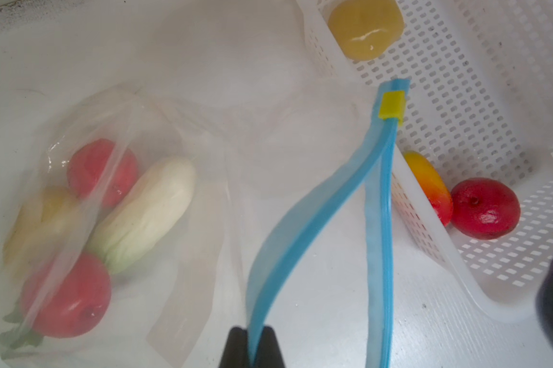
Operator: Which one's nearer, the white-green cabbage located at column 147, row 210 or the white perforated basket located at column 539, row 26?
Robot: The white-green cabbage is closer to the camera.
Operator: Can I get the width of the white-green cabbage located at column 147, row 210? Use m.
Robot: About 0.051 m.
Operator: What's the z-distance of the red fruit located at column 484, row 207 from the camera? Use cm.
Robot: Estimated at 31.9 cm.
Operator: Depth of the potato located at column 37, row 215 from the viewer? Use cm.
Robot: Close to 30.2 cm.
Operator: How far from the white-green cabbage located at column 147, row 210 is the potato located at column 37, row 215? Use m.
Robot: About 0.109 m, straight-line.
